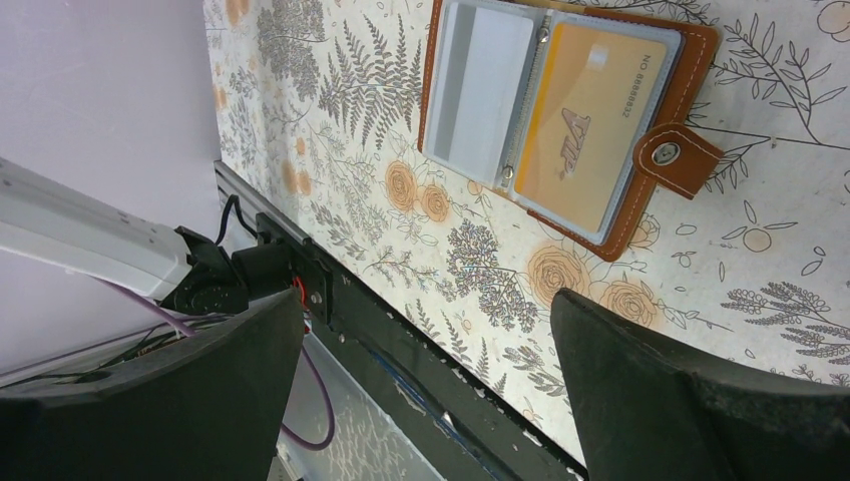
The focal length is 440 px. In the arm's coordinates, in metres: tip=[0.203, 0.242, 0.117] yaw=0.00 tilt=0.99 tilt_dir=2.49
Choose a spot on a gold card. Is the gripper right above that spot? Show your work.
Gold card: pixel (603, 64)
Spot straight below the gripper: (591, 236)
Gap right in the image ≈ -0.002 m
Gap up in the image ≈ 0.078 m
Image right, in the arm's axes = (cos(yaw), sin(yaw)) = (cos(0.00), sin(0.00)) = (1.000, 0.000)
Image up, in the arm's axes = (-sin(yaw), cos(yaw)) = (0.000, 1.000)
Move = gap right × image right + gap up × image up = -0.002 × (1.000, 0.000) + 0.078 × (0.000, 1.000) = (-0.002, 0.078) m
New position = tip + move = (0.203, 0.242) + (-0.002, 0.078) = (0.201, 0.320) m
Distance to move = √((-0.002)² + 0.078²) = 0.078 m
Lined up (within 0.02 m)? 0.078 ≥ 0.02, so no
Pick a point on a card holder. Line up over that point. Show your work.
Card holder: pixel (482, 82)
Spot straight below the gripper: (591, 236)
Gap right in the image ≈ -0.069 m
Gap up in the image ≈ 0.072 m
Image right, in the arm's axes = (cos(yaw), sin(yaw)) = (cos(0.00), sin(0.00)) = (1.000, 0.000)
Image up, in the arm's axes = (-sin(yaw), cos(yaw)) = (0.000, 1.000)
Move = gap right × image right + gap up × image up = -0.069 × (1.000, 0.000) + 0.072 × (0.000, 1.000) = (-0.069, 0.072) m
New position = tip + move = (0.203, 0.242) + (-0.069, 0.072) = (0.134, 0.314) m
Distance to move = √((-0.069)² + 0.072²) = 0.100 m
Lined up already (within 0.02 m)? 0.100 ≥ 0.02, so no
